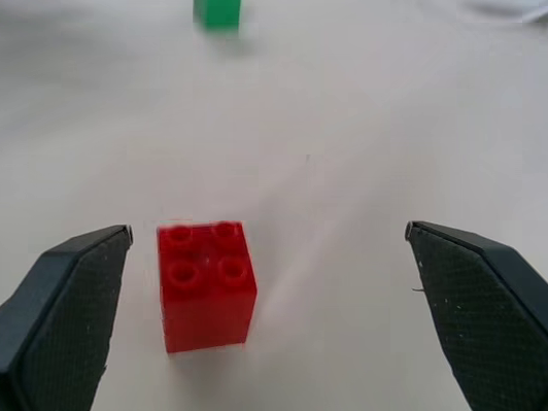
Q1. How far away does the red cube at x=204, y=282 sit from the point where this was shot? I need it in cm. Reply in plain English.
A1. The scene depth at the red cube at x=204, y=282 is 13.4 cm.

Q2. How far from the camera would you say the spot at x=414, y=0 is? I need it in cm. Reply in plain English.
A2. The spot at x=414, y=0 is at a depth of 45.0 cm.

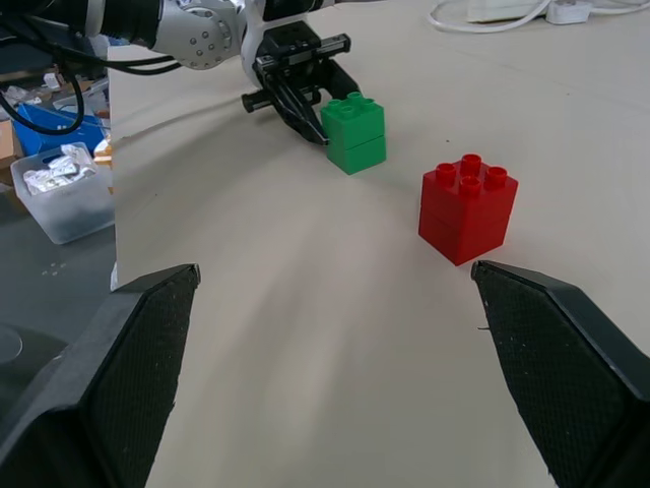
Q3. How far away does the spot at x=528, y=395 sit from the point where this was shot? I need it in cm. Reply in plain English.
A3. The scene depth at the spot at x=528, y=395 is 7.7 cm.

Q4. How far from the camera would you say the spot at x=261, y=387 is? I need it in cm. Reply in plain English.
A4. The spot at x=261, y=387 is at a depth of 15.3 cm.

